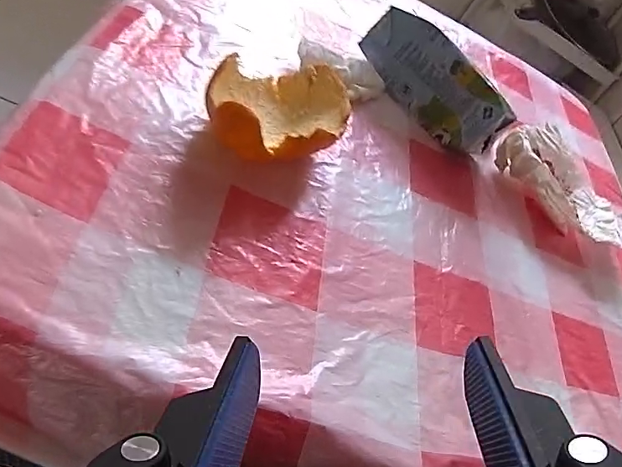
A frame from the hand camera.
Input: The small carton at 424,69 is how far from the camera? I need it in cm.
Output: 37.1 cm
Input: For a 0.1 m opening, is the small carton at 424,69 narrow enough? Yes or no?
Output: Yes
